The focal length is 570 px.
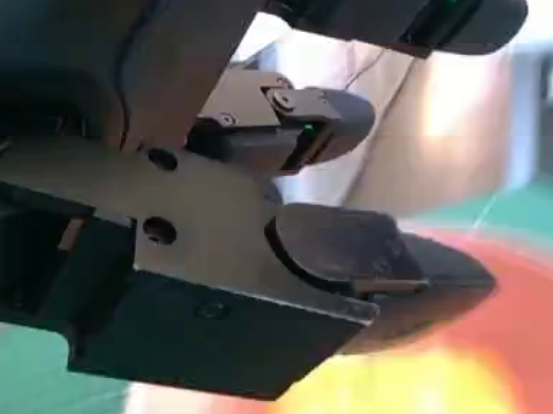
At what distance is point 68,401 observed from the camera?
351 mm

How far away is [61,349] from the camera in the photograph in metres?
0.399

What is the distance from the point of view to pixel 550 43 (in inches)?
35.85

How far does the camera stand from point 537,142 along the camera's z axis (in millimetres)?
1184

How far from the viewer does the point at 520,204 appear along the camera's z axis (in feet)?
1.643

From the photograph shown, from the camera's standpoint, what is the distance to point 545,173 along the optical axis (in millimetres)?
1207

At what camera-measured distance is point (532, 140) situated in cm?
119.2

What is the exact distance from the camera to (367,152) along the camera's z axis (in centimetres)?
226.2

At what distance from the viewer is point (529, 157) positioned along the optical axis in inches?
47.91
